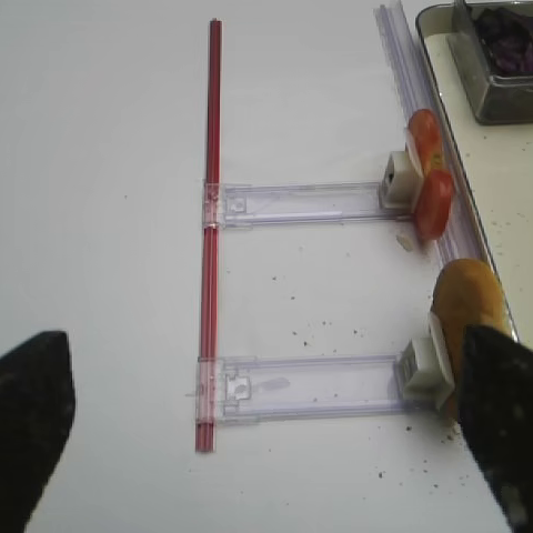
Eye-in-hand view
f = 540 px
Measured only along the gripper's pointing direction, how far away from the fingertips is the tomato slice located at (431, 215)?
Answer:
22.8cm
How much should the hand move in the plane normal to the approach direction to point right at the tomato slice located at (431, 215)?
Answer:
10.9cm right / 4.3cm down
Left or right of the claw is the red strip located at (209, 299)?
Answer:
left
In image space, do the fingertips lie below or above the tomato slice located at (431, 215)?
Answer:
below
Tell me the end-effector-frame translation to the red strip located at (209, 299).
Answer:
3.5cm left / 10.0cm down / 22.3cm forward
